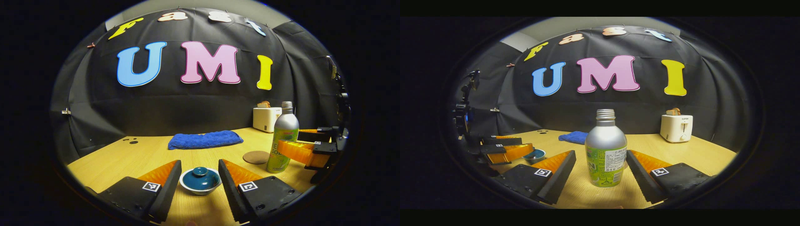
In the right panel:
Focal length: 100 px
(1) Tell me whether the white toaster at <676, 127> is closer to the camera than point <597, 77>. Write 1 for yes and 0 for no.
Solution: 1
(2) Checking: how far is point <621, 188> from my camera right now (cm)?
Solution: Roughly 15.2 centimetres from the viewpoint.
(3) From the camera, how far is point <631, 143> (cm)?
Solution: Approximately 46.1 centimetres.
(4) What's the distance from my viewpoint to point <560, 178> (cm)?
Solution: Maybe 7.8 centimetres.
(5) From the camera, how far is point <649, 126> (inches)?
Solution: Maybe 22.8 inches.
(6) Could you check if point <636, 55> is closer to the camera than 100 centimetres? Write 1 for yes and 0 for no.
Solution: 1
